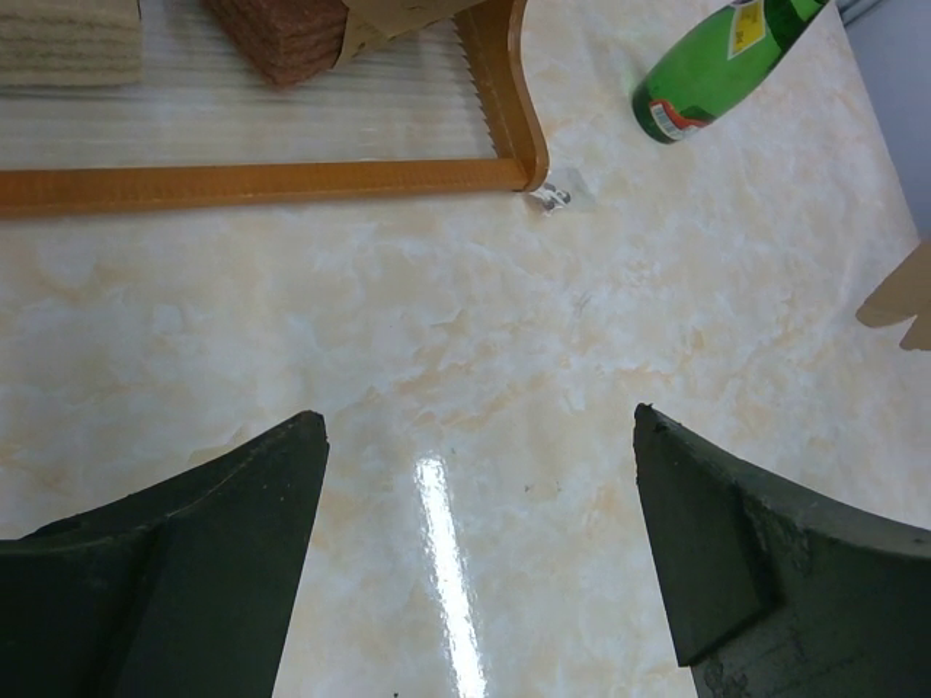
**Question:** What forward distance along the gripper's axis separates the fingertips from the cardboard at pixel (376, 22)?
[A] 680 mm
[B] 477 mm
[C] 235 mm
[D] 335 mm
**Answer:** [C]

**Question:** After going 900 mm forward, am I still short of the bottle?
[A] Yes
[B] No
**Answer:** [B]

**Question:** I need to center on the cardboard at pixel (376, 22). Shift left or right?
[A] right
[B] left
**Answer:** [B]

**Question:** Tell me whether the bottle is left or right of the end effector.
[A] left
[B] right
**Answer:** [B]

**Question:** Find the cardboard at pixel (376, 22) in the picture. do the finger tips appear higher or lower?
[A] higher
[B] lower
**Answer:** [B]

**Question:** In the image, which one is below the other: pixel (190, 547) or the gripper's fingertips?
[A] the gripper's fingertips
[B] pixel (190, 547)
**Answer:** [B]

